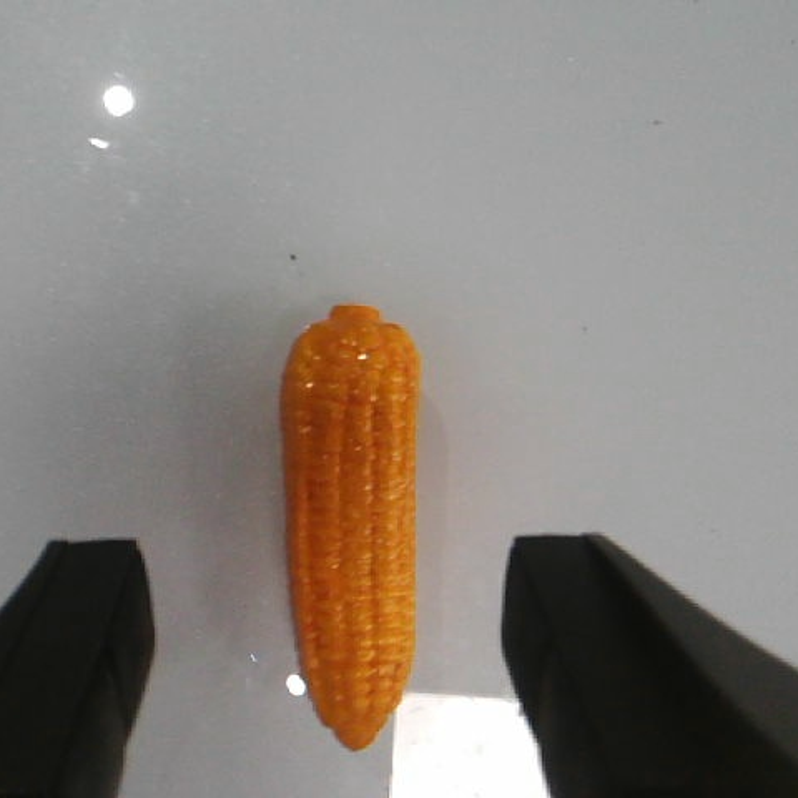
width of the corn	1.6 inches
the corn real-world length	5.4 inches
distance from camera to the corn	10.1 inches
